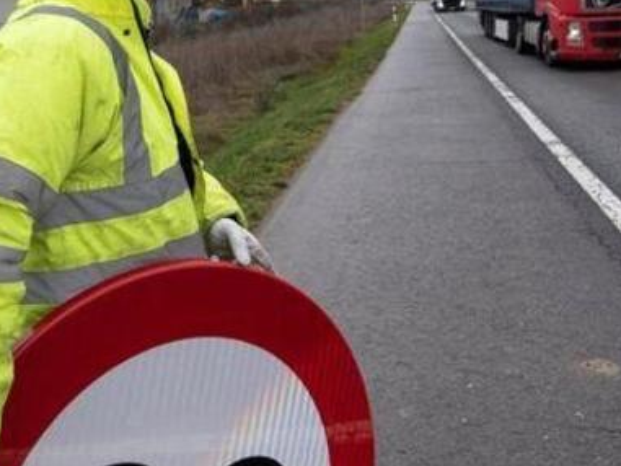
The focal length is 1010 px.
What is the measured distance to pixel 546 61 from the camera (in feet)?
65.6

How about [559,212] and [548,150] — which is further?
[548,150]

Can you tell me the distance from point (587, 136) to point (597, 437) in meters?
7.37

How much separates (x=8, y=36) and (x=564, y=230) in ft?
17.3

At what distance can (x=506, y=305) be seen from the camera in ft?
16.7

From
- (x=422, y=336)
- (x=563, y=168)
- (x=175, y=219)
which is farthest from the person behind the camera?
(x=563, y=168)

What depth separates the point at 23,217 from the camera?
1588 mm

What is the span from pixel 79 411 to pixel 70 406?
0.05ft

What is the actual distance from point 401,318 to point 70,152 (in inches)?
136

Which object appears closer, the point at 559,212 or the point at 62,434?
the point at 62,434

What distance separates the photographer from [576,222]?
6.68 metres

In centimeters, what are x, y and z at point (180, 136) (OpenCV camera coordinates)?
(-26, -20, 212)

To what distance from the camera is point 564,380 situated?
13.3 ft

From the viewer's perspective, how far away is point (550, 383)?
4.02 meters

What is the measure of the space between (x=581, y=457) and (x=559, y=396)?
544 mm

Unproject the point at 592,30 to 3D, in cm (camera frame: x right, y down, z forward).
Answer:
(476, -343, 1688)

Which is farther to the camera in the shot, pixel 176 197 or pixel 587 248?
pixel 587 248

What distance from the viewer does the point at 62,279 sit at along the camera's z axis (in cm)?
186

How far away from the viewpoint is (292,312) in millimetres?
1719

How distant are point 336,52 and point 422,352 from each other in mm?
28588

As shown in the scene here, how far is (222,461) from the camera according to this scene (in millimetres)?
1695

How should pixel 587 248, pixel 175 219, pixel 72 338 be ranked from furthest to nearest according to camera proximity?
pixel 587 248 → pixel 175 219 → pixel 72 338

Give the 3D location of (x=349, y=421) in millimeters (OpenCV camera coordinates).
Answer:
(72, 347, 1856)
